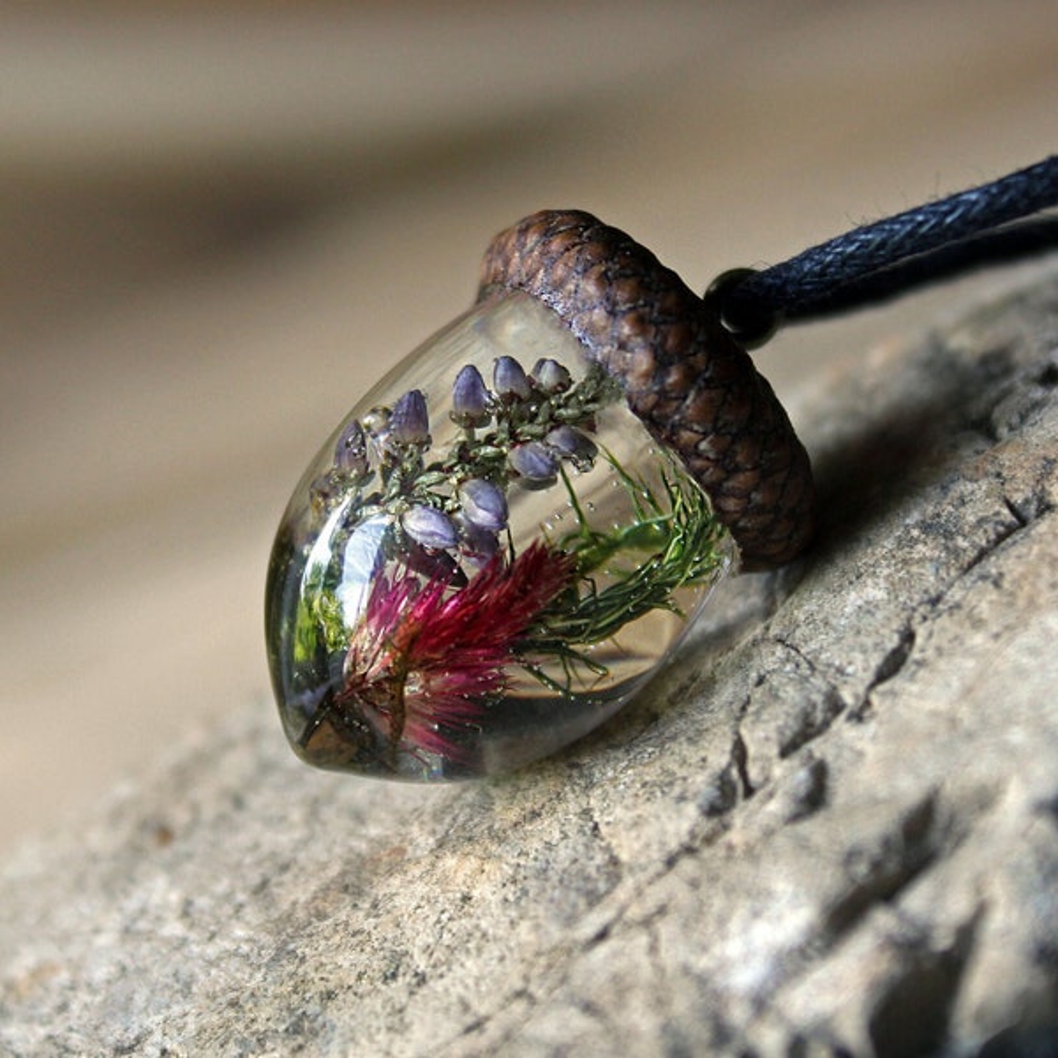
From where the picture was taken, the dried pink flower located at (445, 646) is about 4 inches away.
The point at (857, 870) appears at a camera distance of 4 inches.
The brown acorn cap located at (670, 369) sits 4 inches from the camera.
The depth of the resin pendant located at (499, 536) is 4 inches.
The range from the camera to the point at (543, 385) is 4 inches.
The point at (725, 834) lies at roughly 4 inches from the camera.
